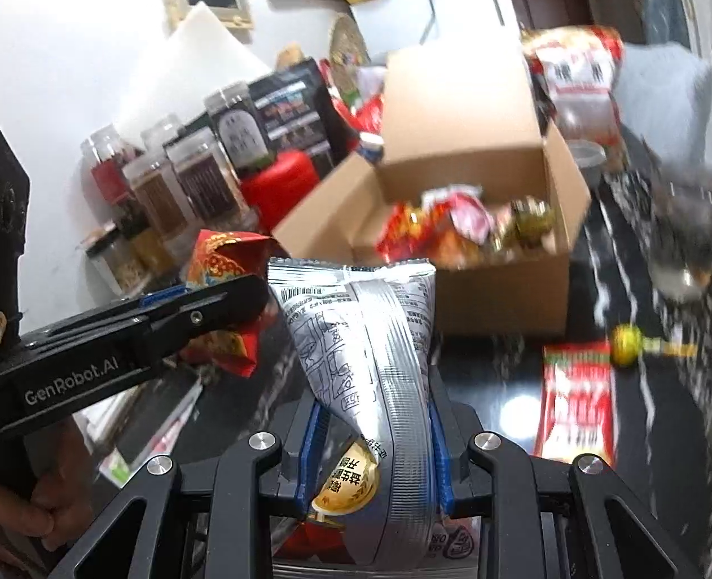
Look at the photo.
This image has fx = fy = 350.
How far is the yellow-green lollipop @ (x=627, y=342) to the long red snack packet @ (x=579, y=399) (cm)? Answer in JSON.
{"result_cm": 5.8}
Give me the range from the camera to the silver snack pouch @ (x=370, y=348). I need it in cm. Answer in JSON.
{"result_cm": 9.7}
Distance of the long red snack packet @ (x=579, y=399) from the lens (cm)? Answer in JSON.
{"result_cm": 19.6}
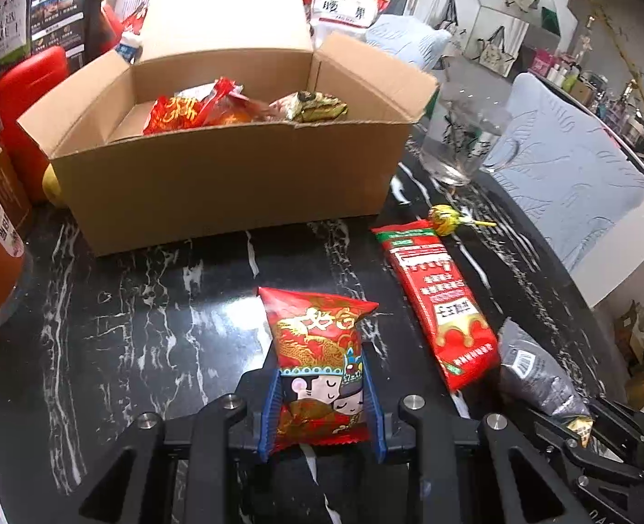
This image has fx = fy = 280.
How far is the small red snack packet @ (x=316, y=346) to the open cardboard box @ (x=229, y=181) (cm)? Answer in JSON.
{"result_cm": 10.8}
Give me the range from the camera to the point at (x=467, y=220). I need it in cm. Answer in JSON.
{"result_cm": 23.2}
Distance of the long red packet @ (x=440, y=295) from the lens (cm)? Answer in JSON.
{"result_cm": 17.8}
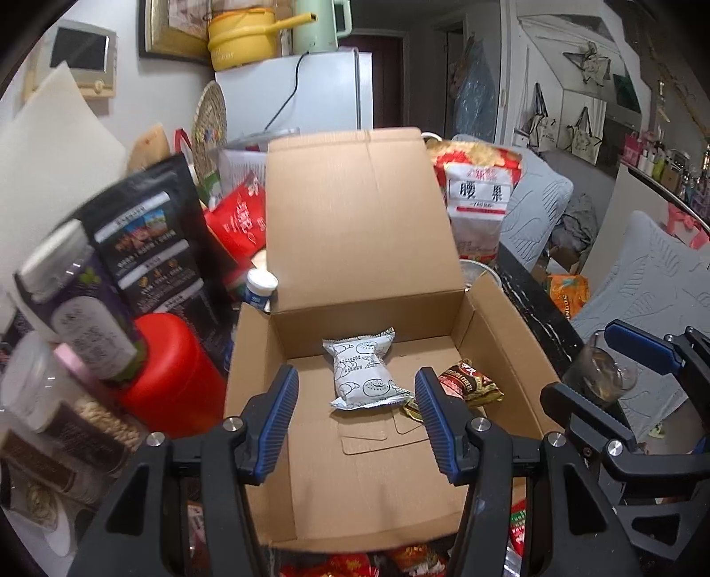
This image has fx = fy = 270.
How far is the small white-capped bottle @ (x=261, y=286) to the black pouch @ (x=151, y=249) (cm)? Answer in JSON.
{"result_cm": 12.3}
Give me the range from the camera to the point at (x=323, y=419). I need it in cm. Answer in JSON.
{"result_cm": 28.6}
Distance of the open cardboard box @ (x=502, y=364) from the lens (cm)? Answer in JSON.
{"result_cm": 24.6}
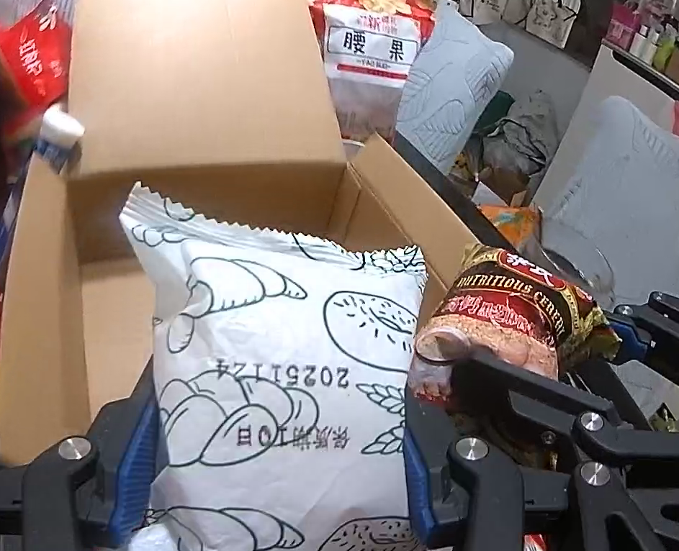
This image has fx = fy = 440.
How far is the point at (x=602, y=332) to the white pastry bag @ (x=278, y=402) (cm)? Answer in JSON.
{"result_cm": 12.9}
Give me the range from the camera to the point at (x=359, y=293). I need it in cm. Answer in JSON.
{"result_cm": 9.2}
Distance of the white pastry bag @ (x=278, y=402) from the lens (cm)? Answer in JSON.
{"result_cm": 7.8}
